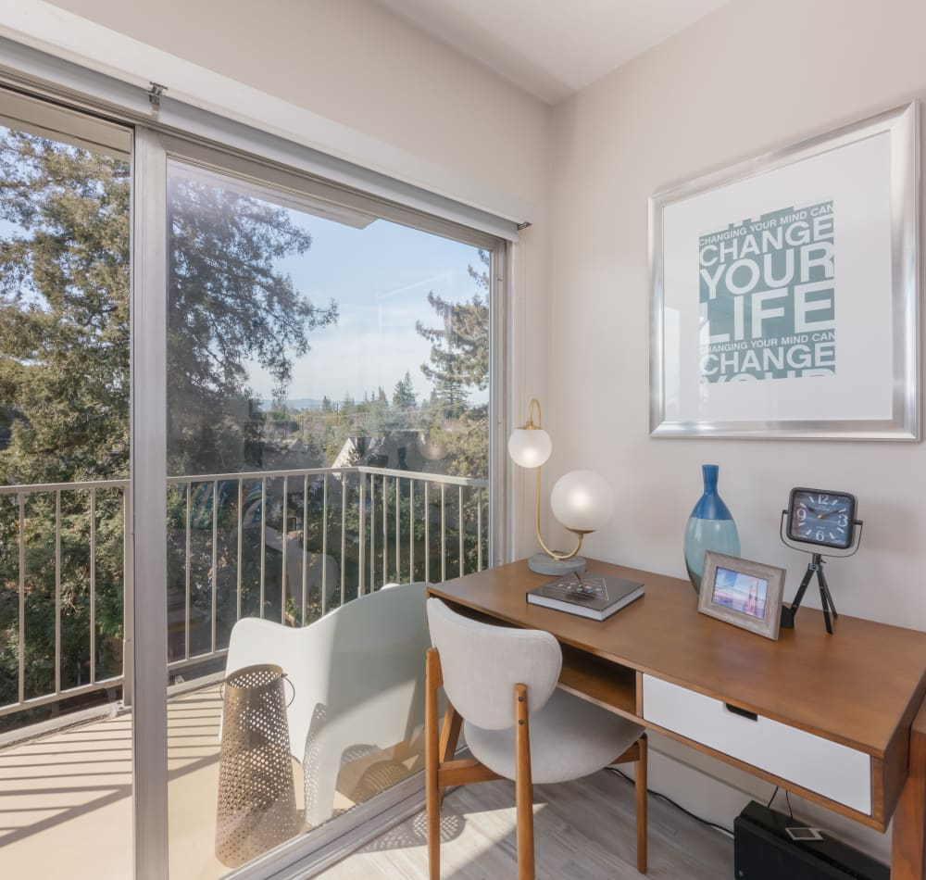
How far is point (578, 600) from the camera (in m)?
1.501
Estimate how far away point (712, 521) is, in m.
1.521
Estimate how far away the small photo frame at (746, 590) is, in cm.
130.4
